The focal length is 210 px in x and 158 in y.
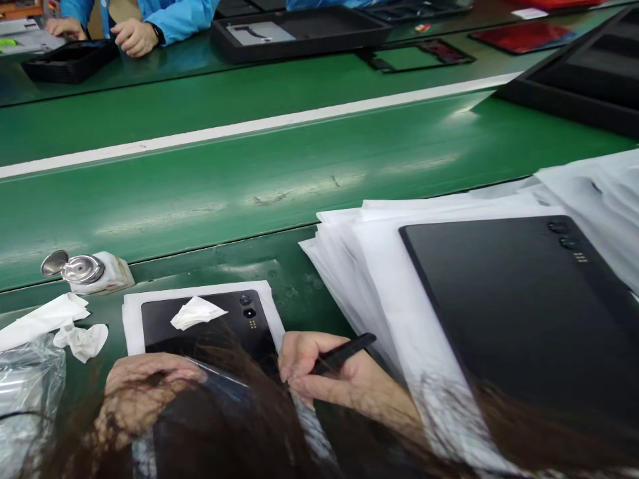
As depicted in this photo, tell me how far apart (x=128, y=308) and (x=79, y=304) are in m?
0.075

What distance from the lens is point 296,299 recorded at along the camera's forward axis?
334 mm

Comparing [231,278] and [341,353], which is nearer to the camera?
[341,353]

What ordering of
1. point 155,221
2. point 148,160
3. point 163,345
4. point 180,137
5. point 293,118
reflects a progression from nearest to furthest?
point 163,345, point 155,221, point 148,160, point 180,137, point 293,118

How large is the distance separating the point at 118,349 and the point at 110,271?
15.6 cm

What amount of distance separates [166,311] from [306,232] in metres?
0.260

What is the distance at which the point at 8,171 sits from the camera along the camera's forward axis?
168 millimetres

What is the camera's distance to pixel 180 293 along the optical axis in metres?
0.242

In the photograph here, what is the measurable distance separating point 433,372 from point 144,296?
0.291 m

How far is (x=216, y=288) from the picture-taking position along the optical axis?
0.885ft

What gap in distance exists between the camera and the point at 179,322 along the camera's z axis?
0.728ft

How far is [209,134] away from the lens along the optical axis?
40.1cm

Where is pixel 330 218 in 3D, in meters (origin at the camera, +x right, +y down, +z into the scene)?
(0.013, -0.037, 0.338)

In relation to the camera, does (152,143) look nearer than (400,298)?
No

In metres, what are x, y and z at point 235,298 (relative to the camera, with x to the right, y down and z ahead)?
(-0.094, 0.106, 0.276)

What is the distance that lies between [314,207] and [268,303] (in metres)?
0.223

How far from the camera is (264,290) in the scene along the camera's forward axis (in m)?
0.305

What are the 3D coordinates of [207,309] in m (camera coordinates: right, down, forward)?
(-0.122, 0.120, 0.246)

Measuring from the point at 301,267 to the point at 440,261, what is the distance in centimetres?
13.5

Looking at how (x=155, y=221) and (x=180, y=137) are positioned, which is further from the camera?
(x=180, y=137)

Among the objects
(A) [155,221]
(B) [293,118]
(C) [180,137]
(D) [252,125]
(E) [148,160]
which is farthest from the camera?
(B) [293,118]

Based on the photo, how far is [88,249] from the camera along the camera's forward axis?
204 millimetres

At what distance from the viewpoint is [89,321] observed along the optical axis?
17.9 cm
